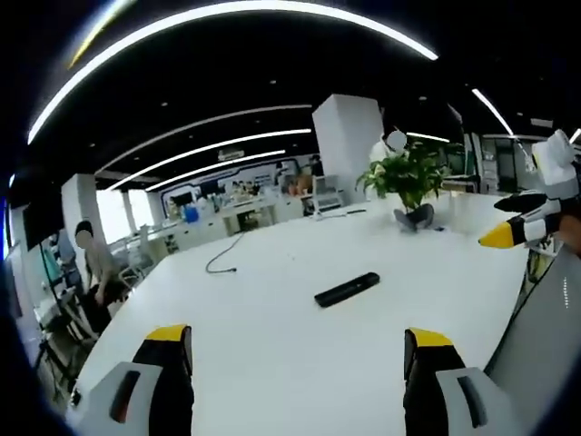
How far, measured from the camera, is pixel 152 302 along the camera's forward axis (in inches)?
18.01

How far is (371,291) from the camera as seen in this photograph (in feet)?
1.213

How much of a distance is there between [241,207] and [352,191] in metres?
1.741

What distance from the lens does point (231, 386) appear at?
0.199 m

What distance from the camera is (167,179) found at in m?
3.915

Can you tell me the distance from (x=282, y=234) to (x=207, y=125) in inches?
127.41

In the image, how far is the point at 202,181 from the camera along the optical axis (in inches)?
163.81

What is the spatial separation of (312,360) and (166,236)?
2.727m

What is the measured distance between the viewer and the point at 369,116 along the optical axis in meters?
2.726

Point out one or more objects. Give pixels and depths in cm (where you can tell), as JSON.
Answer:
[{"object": "dark cable", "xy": [213, 272]}, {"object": "person", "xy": [91, 264]}, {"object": "black remote control", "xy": [347, 288], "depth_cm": 38.2}, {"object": "white pillar", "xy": [349, 145], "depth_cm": 276.5}, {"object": "white table", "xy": [272, 336], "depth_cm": 30.2}, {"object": "potted green plant", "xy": [408, 186], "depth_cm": 64.9}]

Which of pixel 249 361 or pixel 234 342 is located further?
pixel 234 342

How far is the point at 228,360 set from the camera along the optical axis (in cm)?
25.2

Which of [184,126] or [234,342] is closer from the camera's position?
[234,342]

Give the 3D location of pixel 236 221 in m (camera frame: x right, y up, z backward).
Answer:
(-1.189, 0.233, -3.454)

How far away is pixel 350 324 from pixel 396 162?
64.7cm

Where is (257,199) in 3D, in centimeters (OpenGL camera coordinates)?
(-71.6, 57.3, -313.2)

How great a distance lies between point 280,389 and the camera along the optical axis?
0.635 feet

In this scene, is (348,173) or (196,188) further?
(196,188)
